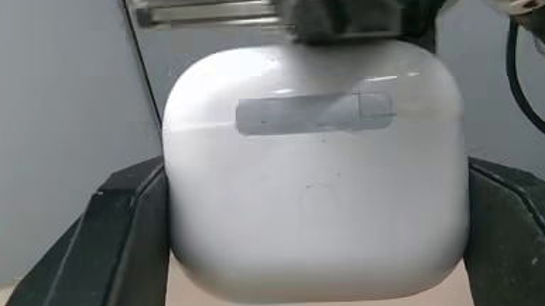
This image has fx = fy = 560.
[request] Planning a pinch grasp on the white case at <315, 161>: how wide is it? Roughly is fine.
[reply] 5 cm
